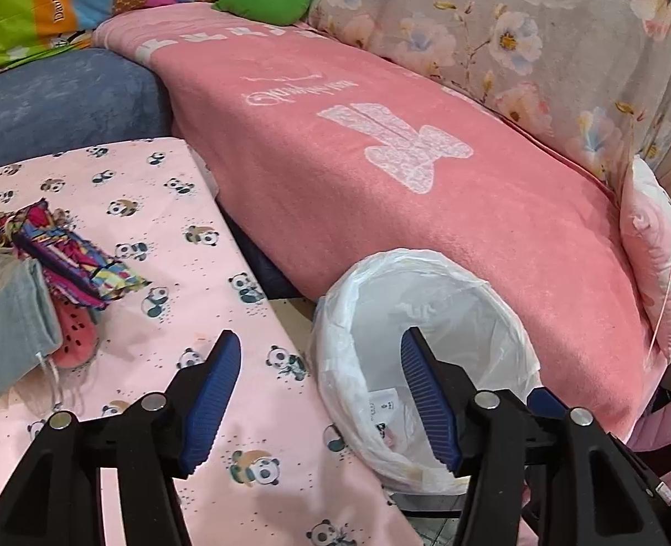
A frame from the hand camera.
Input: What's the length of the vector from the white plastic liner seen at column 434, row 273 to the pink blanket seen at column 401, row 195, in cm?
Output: 10.6 cm
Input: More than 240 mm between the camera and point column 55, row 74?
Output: yes
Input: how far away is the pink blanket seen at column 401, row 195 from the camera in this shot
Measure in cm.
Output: 41.6 cm
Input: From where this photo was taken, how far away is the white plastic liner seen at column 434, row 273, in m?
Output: 0.388 m
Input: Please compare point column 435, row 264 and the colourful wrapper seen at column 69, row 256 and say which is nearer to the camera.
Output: the colourful wrapper seen at column 69, row 256
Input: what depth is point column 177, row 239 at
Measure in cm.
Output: 31.7 cm
